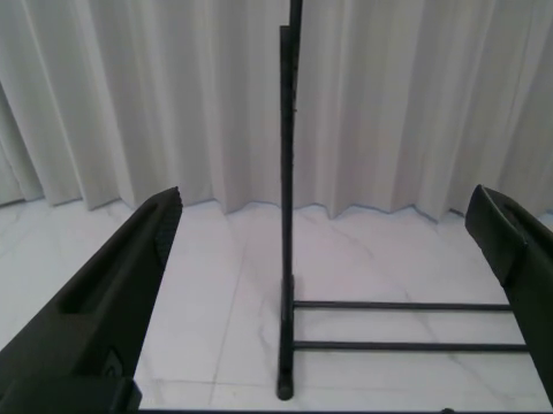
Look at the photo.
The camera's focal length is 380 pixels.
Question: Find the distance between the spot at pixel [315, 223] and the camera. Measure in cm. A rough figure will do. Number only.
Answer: 145

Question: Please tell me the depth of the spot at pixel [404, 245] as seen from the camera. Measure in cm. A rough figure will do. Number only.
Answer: 134

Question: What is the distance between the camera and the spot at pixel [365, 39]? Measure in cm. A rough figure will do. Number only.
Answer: 120

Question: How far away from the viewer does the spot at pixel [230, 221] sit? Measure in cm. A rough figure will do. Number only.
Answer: 147

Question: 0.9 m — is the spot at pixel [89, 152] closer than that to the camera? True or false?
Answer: false

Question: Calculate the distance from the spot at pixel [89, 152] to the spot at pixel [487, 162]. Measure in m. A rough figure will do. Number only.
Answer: 1.49

